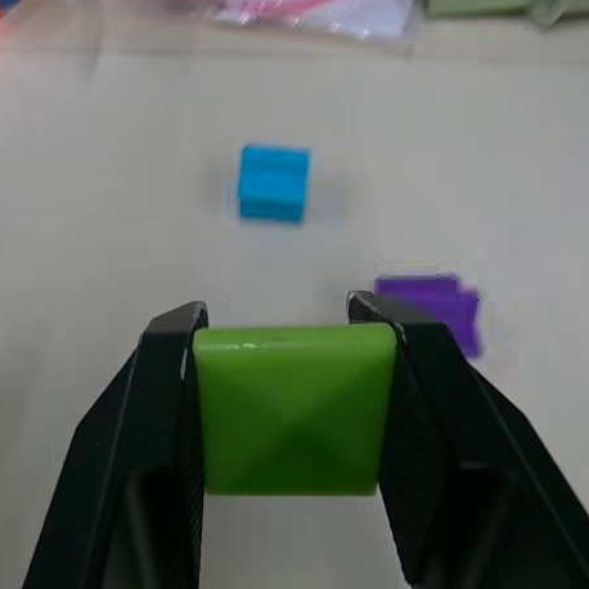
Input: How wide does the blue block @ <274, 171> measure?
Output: 3.0 cm
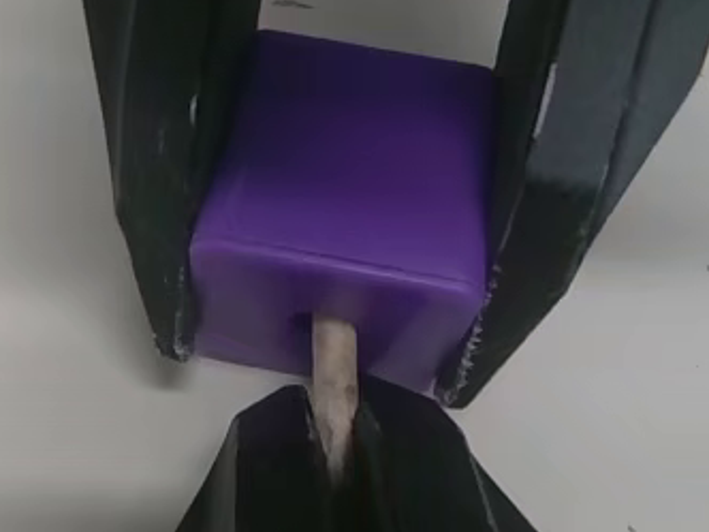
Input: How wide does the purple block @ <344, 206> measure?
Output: 2.7 cm
